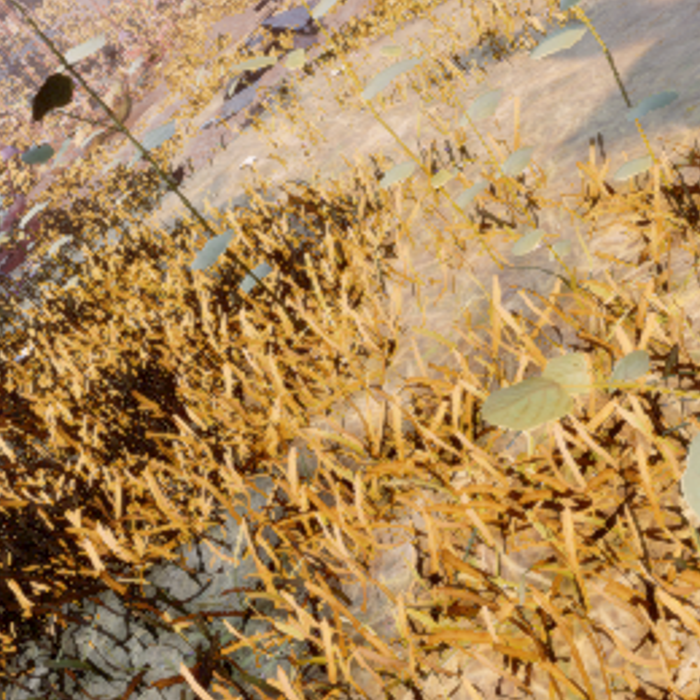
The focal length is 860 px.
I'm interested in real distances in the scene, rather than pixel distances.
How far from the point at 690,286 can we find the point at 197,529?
2.55 meters

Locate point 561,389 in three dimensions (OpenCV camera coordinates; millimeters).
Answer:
(259, 43, 1022)

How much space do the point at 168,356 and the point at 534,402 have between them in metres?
5.38

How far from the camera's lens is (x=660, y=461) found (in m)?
3.03

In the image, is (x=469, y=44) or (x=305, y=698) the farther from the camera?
(x=469, y=44)

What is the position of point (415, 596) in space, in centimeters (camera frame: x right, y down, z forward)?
(25, 84, 310)

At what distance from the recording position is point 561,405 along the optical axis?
1005 mm

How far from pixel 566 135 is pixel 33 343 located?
581cm

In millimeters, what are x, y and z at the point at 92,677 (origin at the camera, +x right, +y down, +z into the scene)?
(-1212, 1564, 4602)

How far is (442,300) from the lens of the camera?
490 centimetres

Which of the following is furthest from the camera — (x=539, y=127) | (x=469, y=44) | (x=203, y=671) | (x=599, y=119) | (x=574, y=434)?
(x=469, y=44)

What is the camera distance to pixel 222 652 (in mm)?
3784

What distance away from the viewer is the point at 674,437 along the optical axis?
294 cm

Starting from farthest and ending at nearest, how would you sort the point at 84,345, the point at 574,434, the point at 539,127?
the point at 84,345
the point at 539,127
the point at 574,434

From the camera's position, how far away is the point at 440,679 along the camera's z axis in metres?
2.89

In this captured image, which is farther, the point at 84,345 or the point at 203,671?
the point at 84,345

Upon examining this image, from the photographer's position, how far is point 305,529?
4.10 metres

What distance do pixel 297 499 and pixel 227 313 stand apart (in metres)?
2.53

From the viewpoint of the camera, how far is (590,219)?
14.5ft

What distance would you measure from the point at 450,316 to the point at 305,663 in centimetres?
205

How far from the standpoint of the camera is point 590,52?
6.70m

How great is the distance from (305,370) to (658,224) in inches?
82.5
